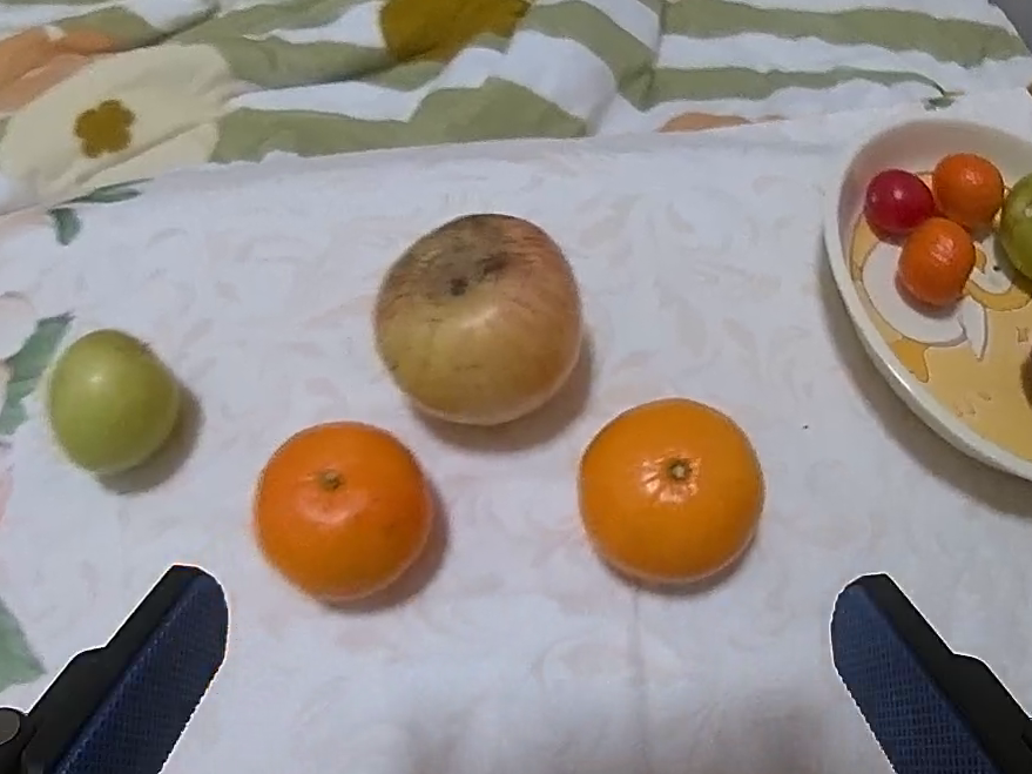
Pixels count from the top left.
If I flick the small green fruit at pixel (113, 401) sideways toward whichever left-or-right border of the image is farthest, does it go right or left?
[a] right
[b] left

a

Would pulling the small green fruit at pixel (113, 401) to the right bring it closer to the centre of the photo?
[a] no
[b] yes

b

